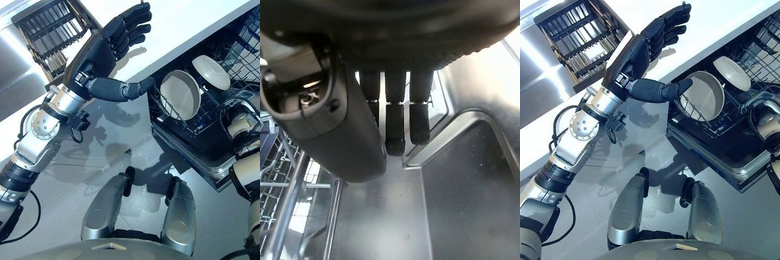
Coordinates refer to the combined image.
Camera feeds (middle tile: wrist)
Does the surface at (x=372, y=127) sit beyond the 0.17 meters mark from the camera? no
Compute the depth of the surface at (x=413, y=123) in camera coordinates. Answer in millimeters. 130 millimeters
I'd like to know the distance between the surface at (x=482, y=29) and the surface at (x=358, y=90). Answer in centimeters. 4.4 centimeters
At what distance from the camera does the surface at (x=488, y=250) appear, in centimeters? 11.5 centimeters
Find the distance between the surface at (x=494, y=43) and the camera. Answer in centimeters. 5.7 centimeters
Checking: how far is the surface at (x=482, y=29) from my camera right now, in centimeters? 5.0 centimeters
